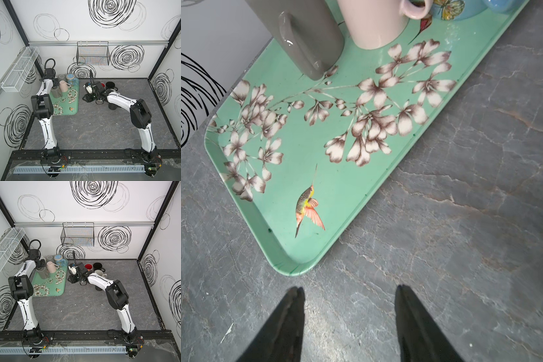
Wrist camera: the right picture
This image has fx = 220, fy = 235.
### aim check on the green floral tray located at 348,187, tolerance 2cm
no

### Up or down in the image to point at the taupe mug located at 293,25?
up

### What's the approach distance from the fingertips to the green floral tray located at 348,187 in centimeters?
around 15cm

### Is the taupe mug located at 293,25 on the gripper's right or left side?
left

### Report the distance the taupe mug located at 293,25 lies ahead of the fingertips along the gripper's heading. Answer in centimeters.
around 23cm

